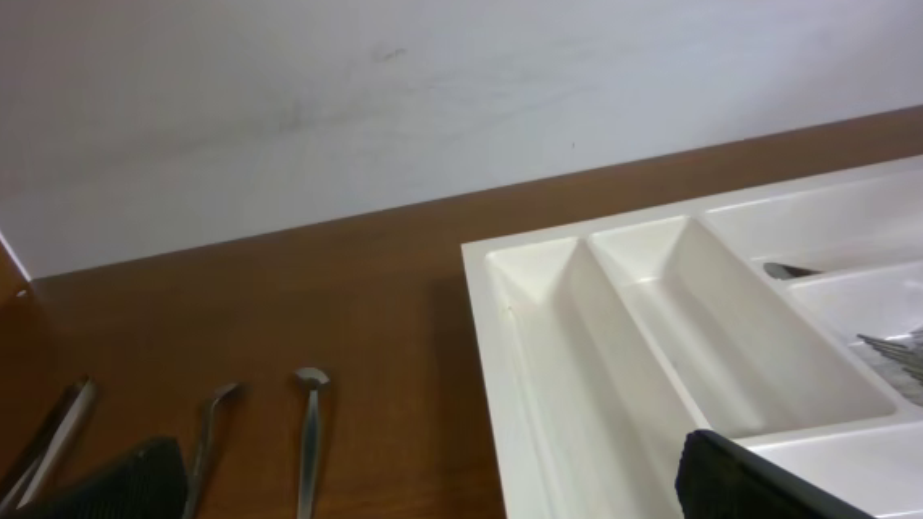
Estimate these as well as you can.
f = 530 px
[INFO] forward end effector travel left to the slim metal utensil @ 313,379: 0.244 m
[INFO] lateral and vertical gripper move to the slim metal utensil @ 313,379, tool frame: left 0.090 m, down 0.167 m
